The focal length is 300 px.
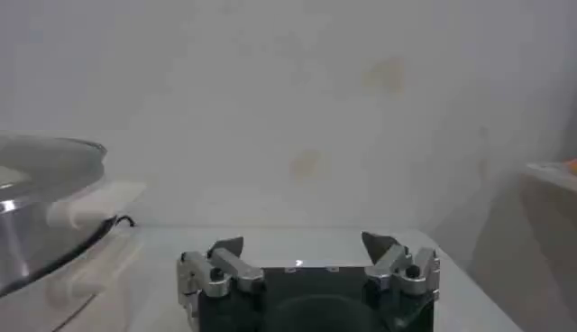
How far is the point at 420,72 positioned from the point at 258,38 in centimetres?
30.8

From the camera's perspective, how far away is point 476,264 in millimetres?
659

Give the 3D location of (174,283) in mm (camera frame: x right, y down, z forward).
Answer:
(-177, 173, 446)

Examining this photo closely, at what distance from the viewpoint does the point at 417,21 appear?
52.3cm

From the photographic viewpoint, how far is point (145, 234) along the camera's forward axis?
58.8 centimetres

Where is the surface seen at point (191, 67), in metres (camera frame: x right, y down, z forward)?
(-0.183, -0.190, 0.541)

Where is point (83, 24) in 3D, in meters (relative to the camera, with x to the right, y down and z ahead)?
(-0.372, -0.260, 0.520)

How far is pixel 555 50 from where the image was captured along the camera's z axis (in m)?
0.541

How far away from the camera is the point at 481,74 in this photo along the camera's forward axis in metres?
0.550

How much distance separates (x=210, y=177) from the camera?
59.7cm

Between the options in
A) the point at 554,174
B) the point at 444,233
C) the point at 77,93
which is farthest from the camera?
the point at 444,233

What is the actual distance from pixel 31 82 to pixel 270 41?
0.458 metres

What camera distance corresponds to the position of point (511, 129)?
57.9 cm

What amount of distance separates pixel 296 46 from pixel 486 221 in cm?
54.3

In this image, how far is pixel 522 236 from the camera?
0.643m

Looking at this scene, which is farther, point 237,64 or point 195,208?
point 195,208

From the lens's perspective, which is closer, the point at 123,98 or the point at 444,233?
the point at 123,98

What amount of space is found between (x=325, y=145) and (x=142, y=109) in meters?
0.359

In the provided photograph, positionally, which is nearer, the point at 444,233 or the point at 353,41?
the point at 353,41

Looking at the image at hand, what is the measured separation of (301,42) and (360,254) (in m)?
0.397

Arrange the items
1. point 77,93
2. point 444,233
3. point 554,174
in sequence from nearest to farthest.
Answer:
point 554,174 < point 77,93 < point 444,233

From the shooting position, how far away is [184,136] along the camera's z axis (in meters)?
0.575

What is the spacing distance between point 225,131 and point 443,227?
0.503 metres
